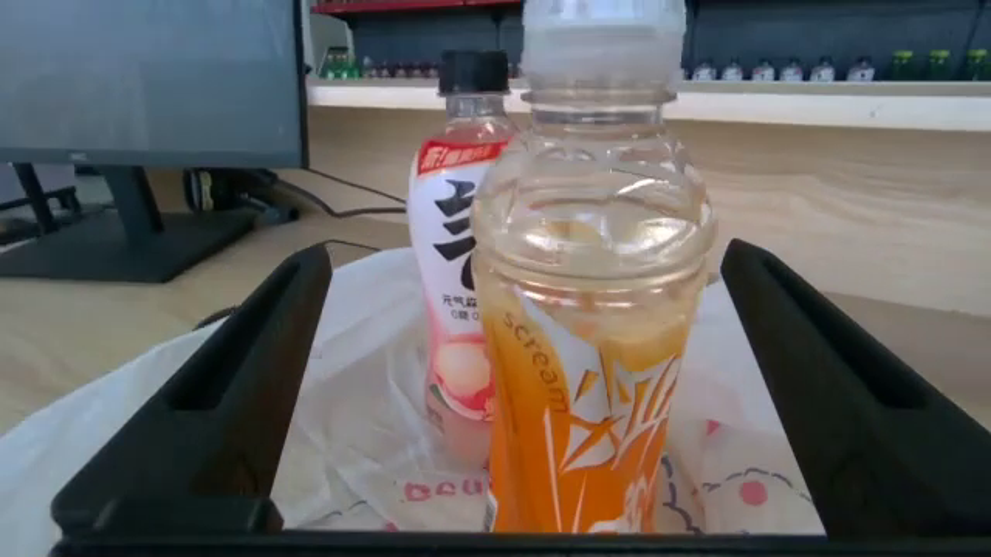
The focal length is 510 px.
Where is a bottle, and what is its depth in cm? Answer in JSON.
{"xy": [590, 209], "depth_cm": 12.1}
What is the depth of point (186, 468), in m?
0.066
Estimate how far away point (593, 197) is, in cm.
12.2
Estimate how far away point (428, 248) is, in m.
0.228
